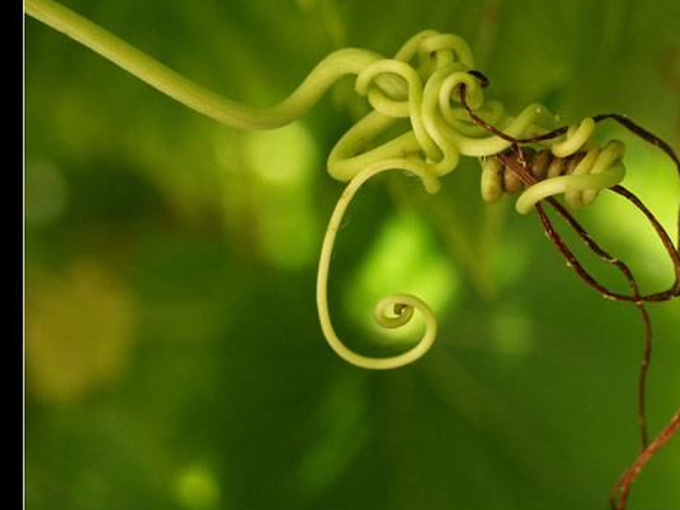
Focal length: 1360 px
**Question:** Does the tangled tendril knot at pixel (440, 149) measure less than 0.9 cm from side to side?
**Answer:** no

